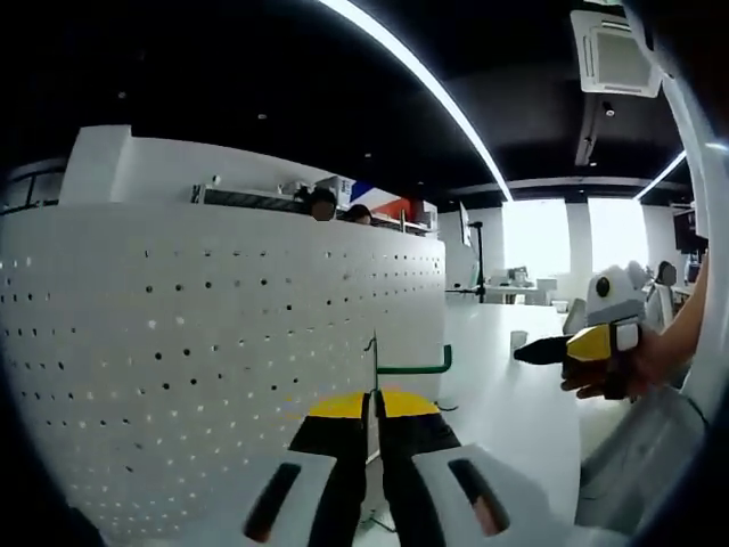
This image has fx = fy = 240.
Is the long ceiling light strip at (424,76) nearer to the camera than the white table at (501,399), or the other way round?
The white table is in front.
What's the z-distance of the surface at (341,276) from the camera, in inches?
It's about 10.7in away.
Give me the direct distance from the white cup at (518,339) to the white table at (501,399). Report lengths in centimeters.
I'd say 33.1cm.
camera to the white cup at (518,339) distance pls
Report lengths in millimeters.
The depth is 712mm.
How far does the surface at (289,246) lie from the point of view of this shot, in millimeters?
The camera is 219mm from the surface at (289,246).
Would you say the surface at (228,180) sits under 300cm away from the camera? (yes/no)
yes
